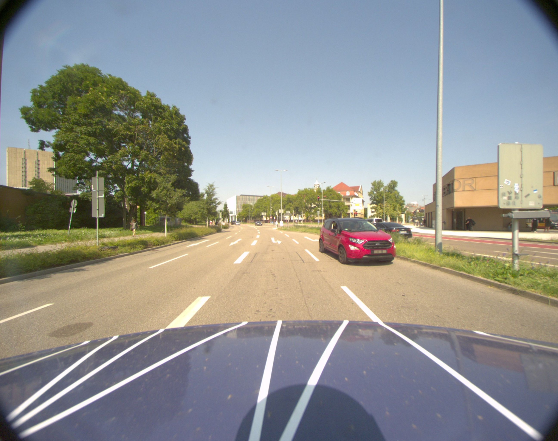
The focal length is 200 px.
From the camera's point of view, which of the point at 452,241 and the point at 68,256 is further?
the point at 452,241

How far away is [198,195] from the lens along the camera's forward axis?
28.7 meters

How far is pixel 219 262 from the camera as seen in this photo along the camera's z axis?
27.2 ft

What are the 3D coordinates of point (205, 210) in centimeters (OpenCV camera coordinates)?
(-1003, -165, 2627)

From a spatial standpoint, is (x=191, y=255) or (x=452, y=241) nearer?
(x=191, y=255)

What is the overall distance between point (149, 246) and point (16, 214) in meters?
21.7

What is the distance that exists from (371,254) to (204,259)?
7022mm

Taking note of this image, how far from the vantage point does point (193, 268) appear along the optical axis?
285 inches

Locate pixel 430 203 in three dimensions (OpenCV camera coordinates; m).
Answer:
(27.94, -3.50, 36.30)

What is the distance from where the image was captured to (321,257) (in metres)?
8.62

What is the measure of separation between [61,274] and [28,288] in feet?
4.68

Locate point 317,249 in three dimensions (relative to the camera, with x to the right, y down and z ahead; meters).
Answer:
(2.09, 1.51, 11.07)

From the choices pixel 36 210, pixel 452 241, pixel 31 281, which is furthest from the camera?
pixel 36 210

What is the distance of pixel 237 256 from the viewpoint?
9.63 meters

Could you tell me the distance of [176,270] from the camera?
714cm

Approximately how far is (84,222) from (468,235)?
4812cm

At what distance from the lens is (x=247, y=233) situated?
83.6 ft

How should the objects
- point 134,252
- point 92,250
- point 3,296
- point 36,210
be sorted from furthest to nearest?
1. point 36,210
2. point 134,252
3. point 92,250
4. point 3,296

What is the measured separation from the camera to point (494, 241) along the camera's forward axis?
14.3 metres

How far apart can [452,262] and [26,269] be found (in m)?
13.0

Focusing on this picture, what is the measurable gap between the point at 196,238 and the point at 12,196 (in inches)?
784

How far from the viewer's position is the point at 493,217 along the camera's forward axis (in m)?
23.7

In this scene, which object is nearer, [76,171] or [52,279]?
[52,279]
